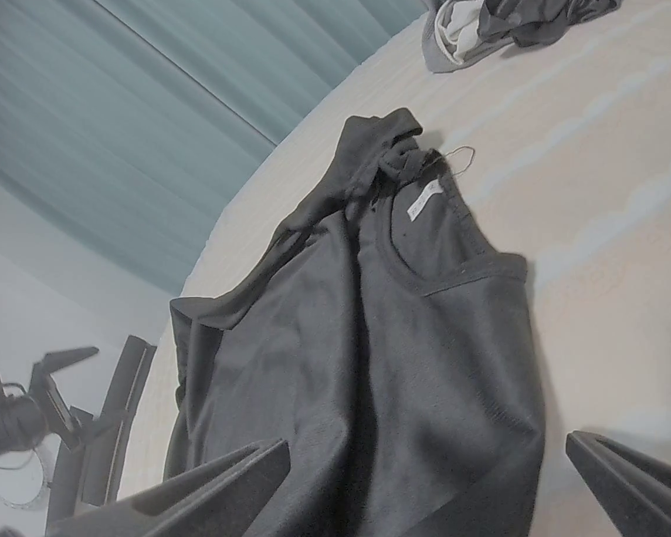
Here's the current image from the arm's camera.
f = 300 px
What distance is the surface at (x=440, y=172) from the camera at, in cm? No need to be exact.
20 cm.
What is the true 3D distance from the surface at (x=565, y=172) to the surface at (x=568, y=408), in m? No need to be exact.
0.12 m.
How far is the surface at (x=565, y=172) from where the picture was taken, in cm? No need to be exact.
12 cm.
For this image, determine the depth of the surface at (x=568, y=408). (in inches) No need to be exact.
3 in.
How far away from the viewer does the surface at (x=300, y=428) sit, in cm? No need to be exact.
18 cm.
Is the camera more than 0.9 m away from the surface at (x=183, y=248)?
Yes.
